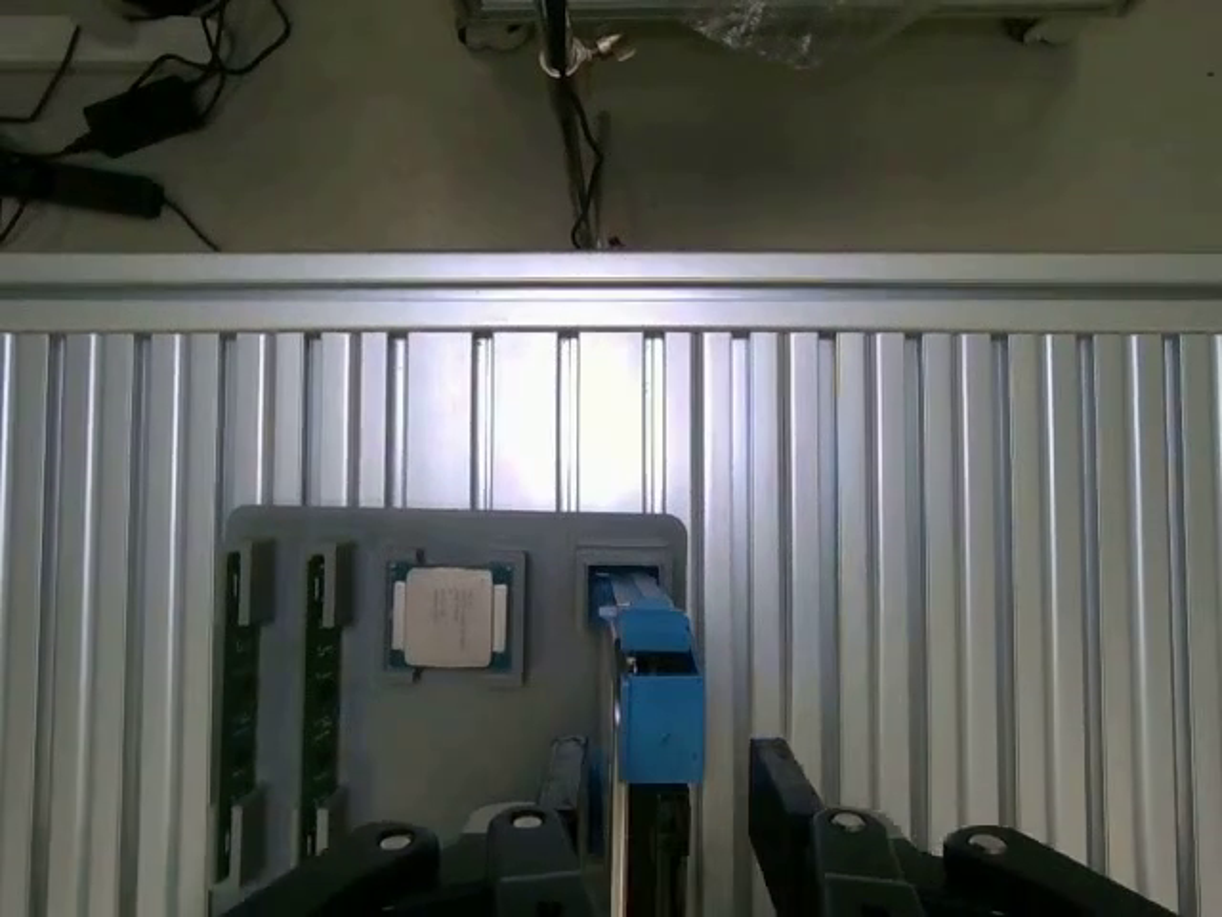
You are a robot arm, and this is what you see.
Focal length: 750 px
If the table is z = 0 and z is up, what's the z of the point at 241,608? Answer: 0.033 m.
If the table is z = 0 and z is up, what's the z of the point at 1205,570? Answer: 0.000 m.
